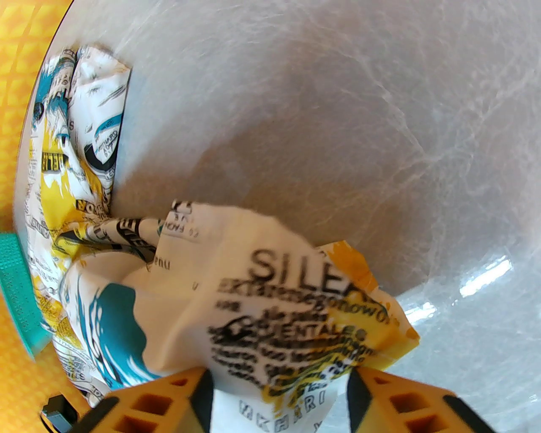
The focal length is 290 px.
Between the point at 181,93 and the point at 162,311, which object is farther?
the point at 181,93

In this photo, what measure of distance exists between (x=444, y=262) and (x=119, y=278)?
155 mm

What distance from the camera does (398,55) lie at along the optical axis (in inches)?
3.65

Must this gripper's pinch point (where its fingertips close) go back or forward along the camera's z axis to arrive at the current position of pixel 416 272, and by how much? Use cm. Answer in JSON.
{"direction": "forward", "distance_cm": 2.4}

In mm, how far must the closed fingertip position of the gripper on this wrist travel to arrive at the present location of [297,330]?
23

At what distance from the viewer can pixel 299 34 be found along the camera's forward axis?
109mm

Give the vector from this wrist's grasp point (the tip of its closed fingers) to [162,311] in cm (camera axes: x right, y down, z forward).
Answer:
(-4.3, -1.8, 0.8)

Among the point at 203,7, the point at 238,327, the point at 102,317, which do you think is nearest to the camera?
the point at 238,327

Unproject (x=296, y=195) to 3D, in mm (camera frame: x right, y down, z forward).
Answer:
(12, -16, 131)

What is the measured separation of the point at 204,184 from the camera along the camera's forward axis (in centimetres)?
15.4

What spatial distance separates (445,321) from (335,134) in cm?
10.2

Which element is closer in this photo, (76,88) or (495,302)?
(495,302)

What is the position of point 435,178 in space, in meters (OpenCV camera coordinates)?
(0.067, -0.021, 0.100)

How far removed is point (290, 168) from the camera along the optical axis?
0.13 m

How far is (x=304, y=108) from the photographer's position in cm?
11.9

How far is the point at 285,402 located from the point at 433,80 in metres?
0.14

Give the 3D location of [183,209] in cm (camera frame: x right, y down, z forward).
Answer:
(-3.7, -0.9, 11.5)

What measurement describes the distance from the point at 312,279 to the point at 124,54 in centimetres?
21.3

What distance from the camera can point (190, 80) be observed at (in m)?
0.14

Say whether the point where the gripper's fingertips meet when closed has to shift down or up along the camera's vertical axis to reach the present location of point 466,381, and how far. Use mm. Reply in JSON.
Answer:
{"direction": "down", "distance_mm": 35}

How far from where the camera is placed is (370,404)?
0.07 meters

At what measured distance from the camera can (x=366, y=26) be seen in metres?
0.09

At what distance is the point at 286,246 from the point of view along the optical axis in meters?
0.09

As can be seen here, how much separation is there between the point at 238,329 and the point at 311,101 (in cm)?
9.8

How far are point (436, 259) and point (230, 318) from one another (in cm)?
8.9

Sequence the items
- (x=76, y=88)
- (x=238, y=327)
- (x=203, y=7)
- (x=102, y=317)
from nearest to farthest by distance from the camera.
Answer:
(x=238, y=327) → (x=102, y=317) → (x=203, y=7) → (x=76, y=88)
